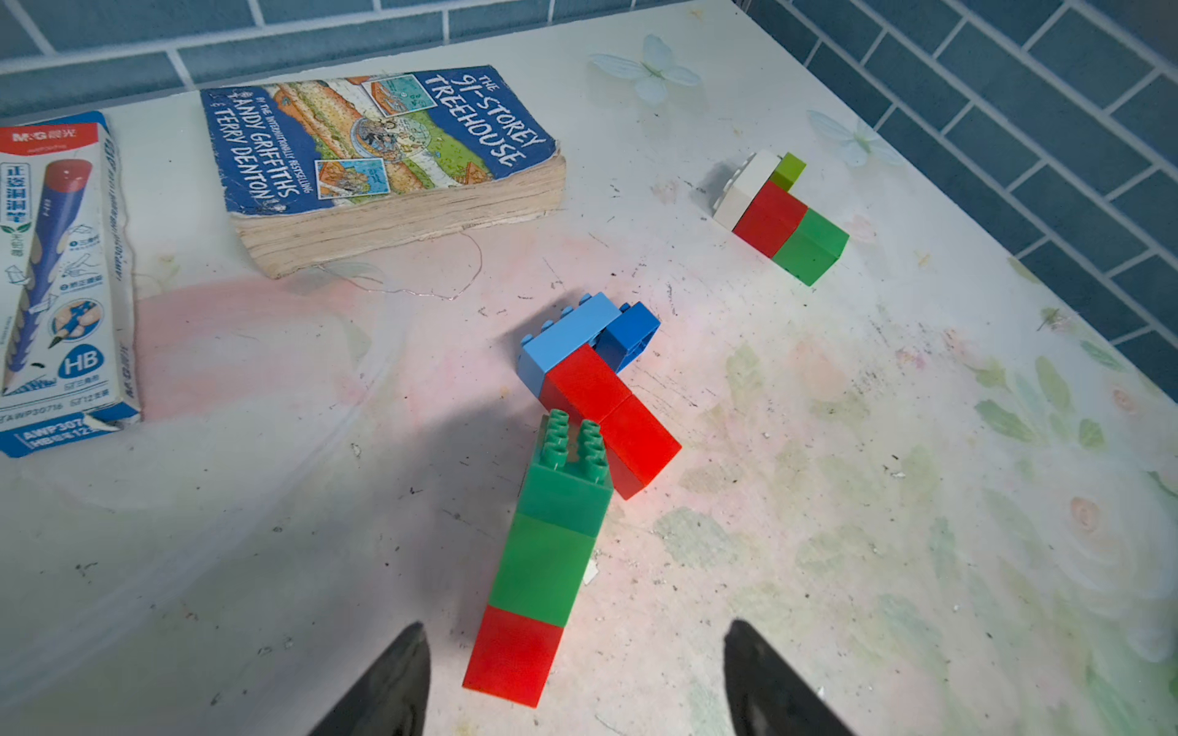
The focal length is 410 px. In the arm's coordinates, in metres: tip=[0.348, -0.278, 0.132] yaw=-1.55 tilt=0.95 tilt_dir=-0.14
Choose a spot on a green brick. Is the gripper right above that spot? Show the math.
Green brick: at (546, 555)
Going straight down, the gripper lands at: (539, 623)
Offset right in the picture ≈ -0.001 m
Offset up in the picture ≈ 0.019 m
Picture right, in the arm's axes = (cos(yaw), sin(yaw)) = (cos(-1.55), sin(-1.55)) = (0.021, -1.000)
Picture up, in the arm's axes = (-sin(yaw), cos(yaw)) = (1.000, 0.021)
Move = offset right × picture right + offset up × picture up = -0.001 × (0.021, -1.000) + 0.019 × (1.000, 0.021) = (0.019, 0.001) m
Goal = tip + move = (0.348, -0.278) + (0.019, 0.001) = (0.367, -0.277) m
Distance to move = √(0.019² + 0.001²) = 0.019 m
Lined up (within 0.02 m)? 0.019 < 0.02, so yes
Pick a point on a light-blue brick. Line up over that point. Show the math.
Light-blue brick: at (562, 335)
Going straight down, the gripper lands at: (539, 623)
Offset right in the picture ≈ 0.012 m
Offset up in the picture ≈ 0.134 m
Picture right, in the arm's axes = (cos(yaw), sin(yaw)) = (cos(-1.55), sin(-1.55)) = (0.021, -1.000)
Picture up, in the arm's axes = (-sin(yaw), cos(yaw)) = (1.000, 0.021)
Move = offset right × picture right + offset up × picture up = 0.012 × (0.021, -1.000) + 0.134 × (1.000, 0.021) = (0.134, -0.009) m
Goal = tip + move = (0.348, -0.278) + (0.134, -0.009) = (0.482, -0.287) m
Distance to move = √(0.134² + (-0.009)²) = 0.134 m
Already lined up (within 0.02 m)? 0.134 ≥ 0.02, so no
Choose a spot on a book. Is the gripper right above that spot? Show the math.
Book: at (358, 164)
Going straight down, the gripper lands at: (539, 623)
Offset right in the picture ≈ -0.116 m
Offset up in the picture ≈ 0.230 m
Picture right, in the arm's axes = (cos(yaw), sin(yaw)) = (cos(-1.55), sin(-1.55)) = (0.021, -1.000)
Picture up, in the arm's axes = (-sin(yaw), cos(yaw)) = (1.000, 0.021)
Move = offset right × picture right + offset up × picture up = -0.116 × (0.021, -1.000) + 0.230 × (1.000, 0.021) = (0.228, 0.121) m
Goal = tip + move = (0.348, -0.278) + (0.228, 0.121) = (0.576, -0.157) m
Distance to move = √(0.228² + 0.121²) = 0.258 m
Lined up (within 0.02 m)? 0.258 ≥ 0.02, so no
